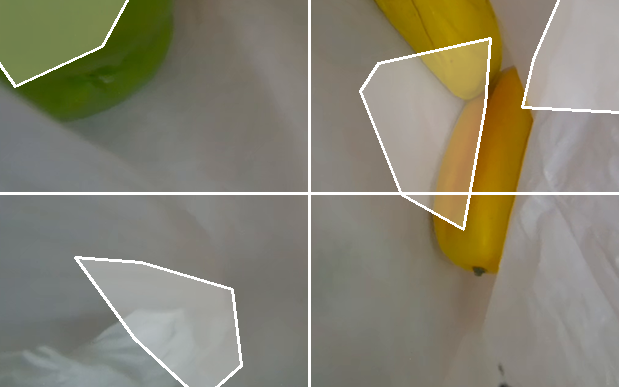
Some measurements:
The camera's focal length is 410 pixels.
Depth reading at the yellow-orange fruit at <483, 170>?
192 millimeters
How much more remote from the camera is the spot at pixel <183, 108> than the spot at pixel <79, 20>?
54 millimeters
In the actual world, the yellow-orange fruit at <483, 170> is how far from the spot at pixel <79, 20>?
167 millimeters
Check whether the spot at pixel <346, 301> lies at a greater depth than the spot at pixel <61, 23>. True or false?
true
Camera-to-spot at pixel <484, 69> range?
210 millimeters
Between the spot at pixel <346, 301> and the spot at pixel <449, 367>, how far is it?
67 millimeters
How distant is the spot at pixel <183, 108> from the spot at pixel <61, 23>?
59 millimeters
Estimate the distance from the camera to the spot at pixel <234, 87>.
196 millimeters
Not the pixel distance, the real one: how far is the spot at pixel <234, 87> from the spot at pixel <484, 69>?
131 millimeters
